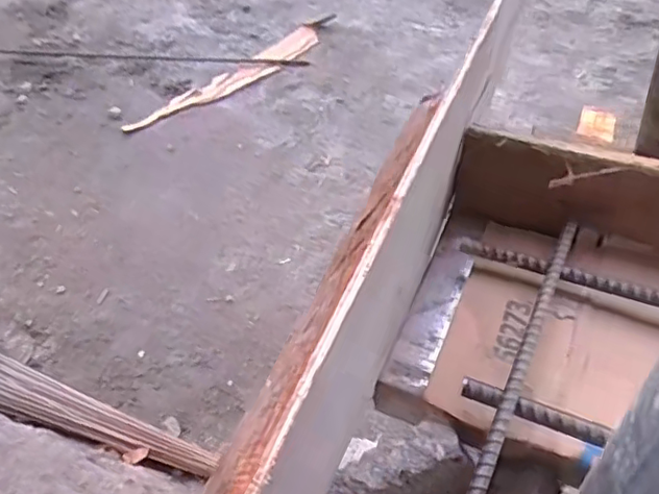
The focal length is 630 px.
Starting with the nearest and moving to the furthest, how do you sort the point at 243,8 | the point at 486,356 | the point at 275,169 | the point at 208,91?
1. the point at 486,356
2. the point at 275,169
3. the point at 208,91
4. the point at 243,8

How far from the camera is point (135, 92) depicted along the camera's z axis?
128.8 centimetres

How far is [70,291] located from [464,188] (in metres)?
0.727

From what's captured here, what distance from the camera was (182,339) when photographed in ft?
3.067

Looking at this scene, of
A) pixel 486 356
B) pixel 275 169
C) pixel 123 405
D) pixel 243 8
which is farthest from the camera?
pixel 243 8

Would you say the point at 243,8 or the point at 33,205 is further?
the point at 243,8

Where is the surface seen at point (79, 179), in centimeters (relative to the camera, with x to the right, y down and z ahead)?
(-44.2, -11.9, 110.9)

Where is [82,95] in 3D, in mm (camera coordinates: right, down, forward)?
(-500, -308, 1270)

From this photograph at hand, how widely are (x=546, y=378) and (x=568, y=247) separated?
0.281 ft

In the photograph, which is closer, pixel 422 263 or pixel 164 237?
pixel 422 263

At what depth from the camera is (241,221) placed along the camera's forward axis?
42.16 inches

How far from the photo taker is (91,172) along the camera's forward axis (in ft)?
3.701

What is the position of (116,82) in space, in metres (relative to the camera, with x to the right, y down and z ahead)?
(-0.446, -0.344, 1.310)

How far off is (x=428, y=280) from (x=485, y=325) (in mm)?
52

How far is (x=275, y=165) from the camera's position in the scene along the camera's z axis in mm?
1157

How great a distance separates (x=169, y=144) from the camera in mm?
1211

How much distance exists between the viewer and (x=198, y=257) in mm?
1016

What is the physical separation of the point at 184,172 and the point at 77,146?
207 mm

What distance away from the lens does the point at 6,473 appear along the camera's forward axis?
0.736 metres

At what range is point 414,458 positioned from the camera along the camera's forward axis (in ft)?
1.137

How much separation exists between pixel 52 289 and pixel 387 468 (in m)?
0.769

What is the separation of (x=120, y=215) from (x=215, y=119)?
0.949 feet

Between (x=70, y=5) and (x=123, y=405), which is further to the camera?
(x=70, y=5)
